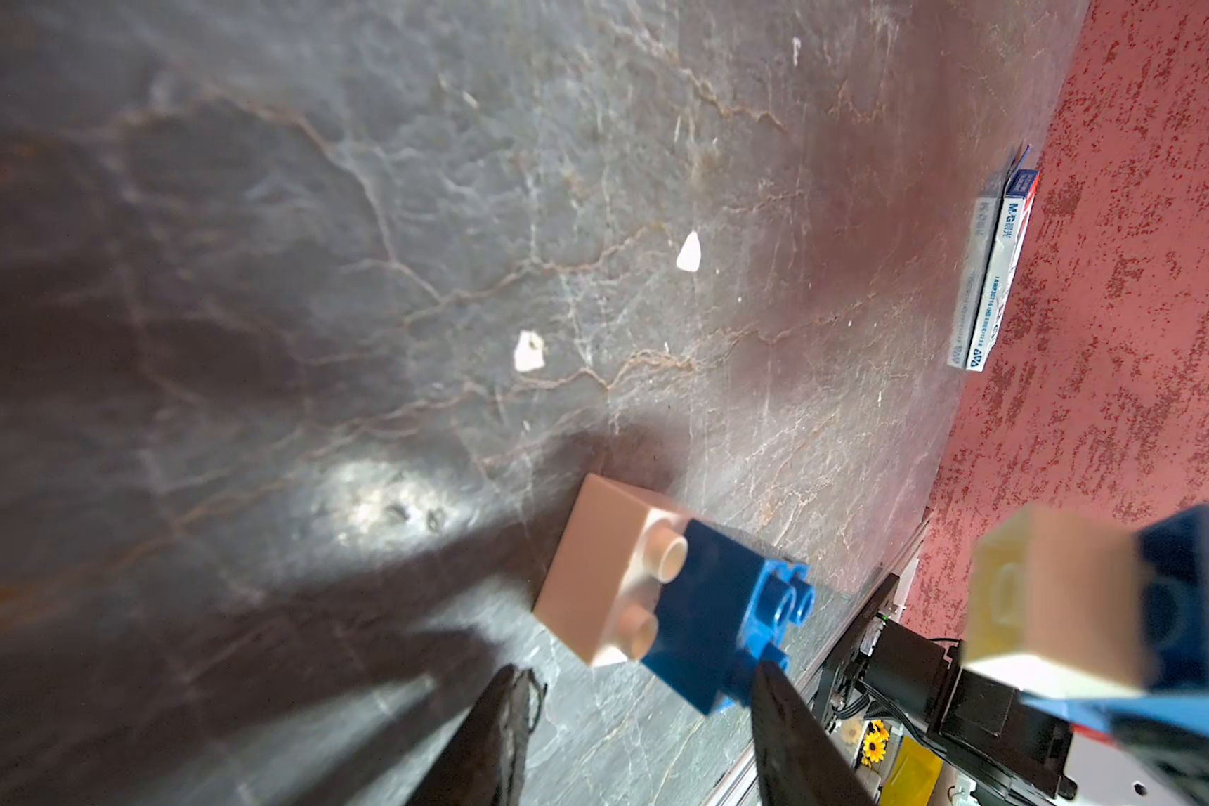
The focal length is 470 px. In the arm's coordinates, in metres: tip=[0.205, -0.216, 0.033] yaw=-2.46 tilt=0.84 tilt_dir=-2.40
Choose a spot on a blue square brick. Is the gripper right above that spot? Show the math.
Blue square brick: at (719, 622)
Spot straight below the gripper: (613, 666)
Error right in the picture ≈ 0.016 m
Error up in the picture ≈ 0.010 m
Picture right, in the arm's axes = (cos(yaw), sin(yaw)) = (cos(-2.46), sin(-2.46)) = (-0.777, -0.630)
Picture up, in the arm's axes = (-sin(yaw), cos(yaw)) = (0.630, -0.777)
Move = error right · picture right + error up · picture up = 0.016 · (-0.777, -0.630) + 0.010 · (0.630, -0.777) = (-0.006, -0.018) m
New position = tip + move = (0.205, -0.216) + (-0.006, -0.018) = (0.199, -0.234) m
Distance to move = √((-0.006)² + (-0.018)²) = 0.019 m
Lined up (within 0.02 m)? 0.019 < 0.02, so yes
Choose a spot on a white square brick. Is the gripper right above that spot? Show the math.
White square brick: at (610, 576)
Spot straight below the gripper: (613, 666)
Error right in the picture ≈ 0.003 m
Error up in the picture ≈ 0.018 m
Picture right, in the arm's axes = (cos(yaw), sin(yaw)) = (cos(-2.46), sin(-2.46)) = (-0.777, -0.630)
Picture up, in the arm's axes = (-sin(yaw), cos(yaw)) = (0.630, -0.777)
Move = error right · picture right + error up · picture up = 0.003 · (-0.777, -0.630) + 0.018 · (0.630, -0.777) = (0.009, -0.016) m
New position = tip + move = (0.205, -0.216) + (0.009, -0.016) = (0.214, -0.232) m
Distance to move = √(0.009² + (-0.016)²) = 0.018 m
Lined up (within 0.02 m)? 0.018 < 0.02, so yes
